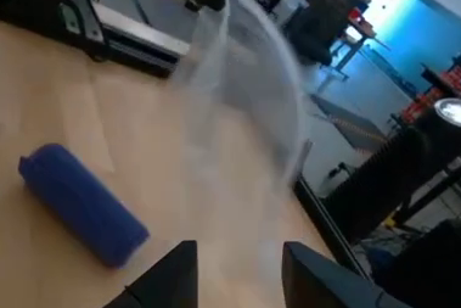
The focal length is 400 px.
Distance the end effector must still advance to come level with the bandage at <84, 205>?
Something like 17.9 cm.
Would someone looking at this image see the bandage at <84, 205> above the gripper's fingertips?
Yes.
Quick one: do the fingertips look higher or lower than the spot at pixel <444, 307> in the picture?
In the picture, the fingertips appear higher than the spot at pixel <444, 307>.
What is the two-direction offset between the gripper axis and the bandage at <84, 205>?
Move the gripper 10.1 cm to the left and 6.1 cm down.
